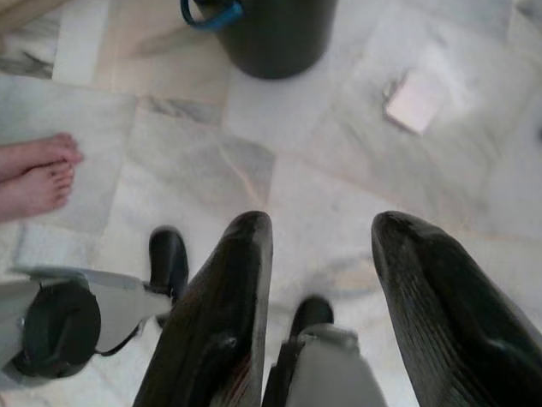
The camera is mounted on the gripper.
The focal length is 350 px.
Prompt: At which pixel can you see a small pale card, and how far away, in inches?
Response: (415,99), 27.5 inches

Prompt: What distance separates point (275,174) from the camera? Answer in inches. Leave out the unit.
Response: 27.8

